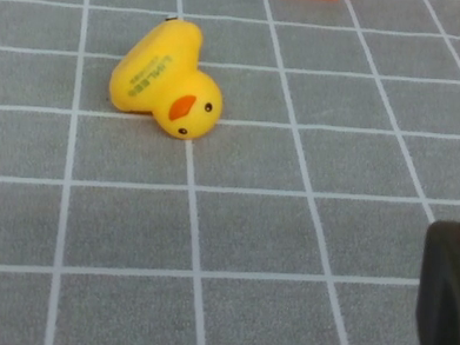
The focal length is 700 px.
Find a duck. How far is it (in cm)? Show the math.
Pixel: (165, 87)
Edges: (129, 53), (222, 100)
Apparent size = √((222 − 129)² + (100 − 53)²) = 104 px
Physical size ≈ 4.6 cm
Distance from the camera = focal length × physical size ÷ apparent size = 700 × 4.6 ÷ 104 = 31.0 cm
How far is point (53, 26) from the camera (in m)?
0.358
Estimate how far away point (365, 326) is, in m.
0.250
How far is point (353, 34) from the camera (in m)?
0.387
